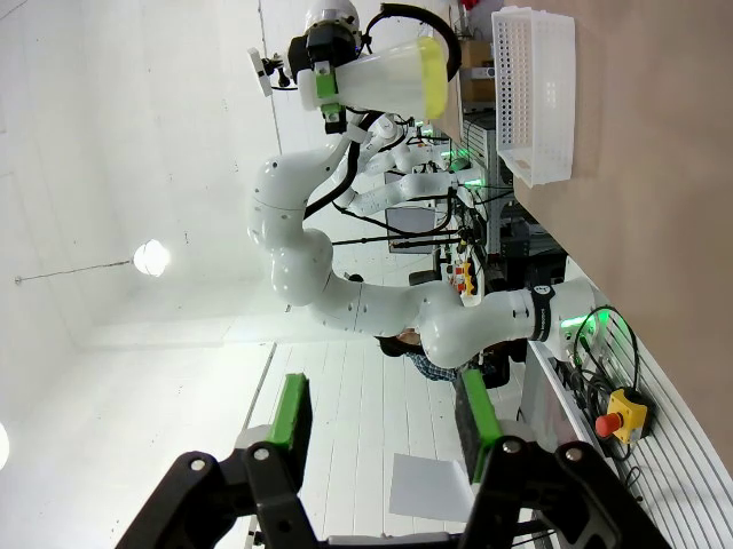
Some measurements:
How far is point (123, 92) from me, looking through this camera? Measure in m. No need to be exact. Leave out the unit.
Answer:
3.9
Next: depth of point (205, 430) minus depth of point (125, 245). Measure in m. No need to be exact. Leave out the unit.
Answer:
-1.9
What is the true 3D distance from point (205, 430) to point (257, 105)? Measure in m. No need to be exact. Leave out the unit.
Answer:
3.3
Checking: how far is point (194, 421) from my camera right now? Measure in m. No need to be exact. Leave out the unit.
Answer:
3.0
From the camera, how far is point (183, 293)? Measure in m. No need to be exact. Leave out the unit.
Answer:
4.9
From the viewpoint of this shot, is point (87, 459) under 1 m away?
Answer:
nope
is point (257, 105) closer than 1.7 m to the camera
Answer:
nope
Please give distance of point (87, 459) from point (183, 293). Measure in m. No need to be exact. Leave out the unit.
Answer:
2.7
